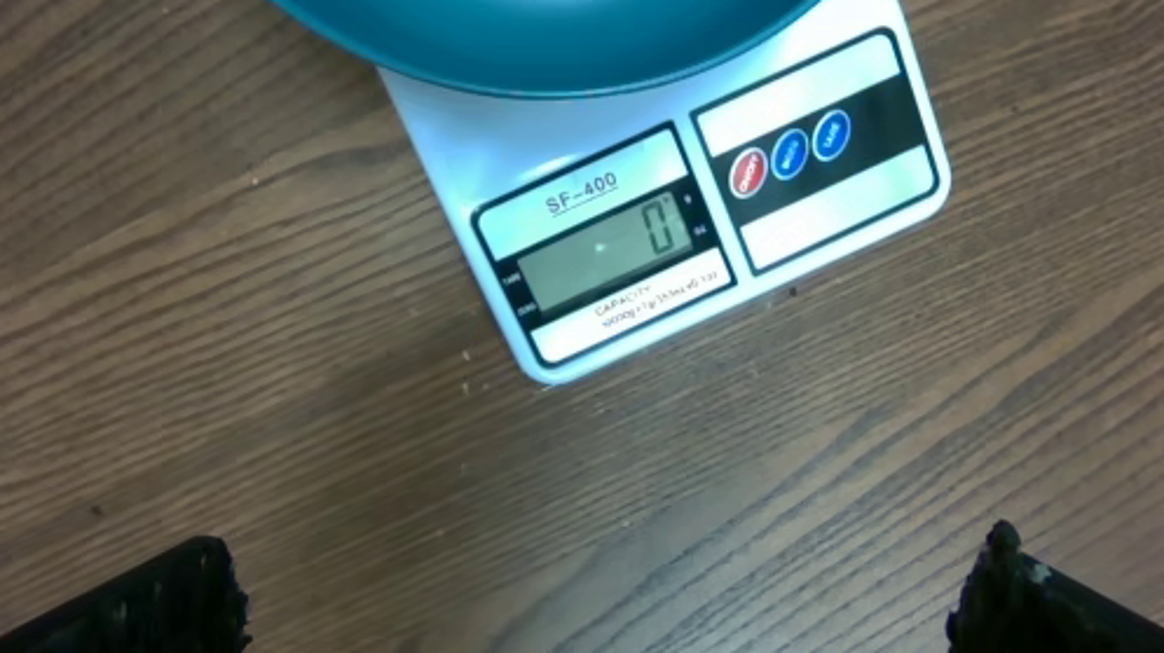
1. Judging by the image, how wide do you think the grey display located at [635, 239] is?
The width of the grey display located at [635, 239] is 1.8 cm.
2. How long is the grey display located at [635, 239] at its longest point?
The overall length of the grey display located at [635, 239] works out to 5.1 cm.
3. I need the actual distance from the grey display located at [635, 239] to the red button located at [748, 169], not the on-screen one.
The red button located at [748, 169] lies at a distance from the grey display located at [635, 239] of about 4.1 cm.
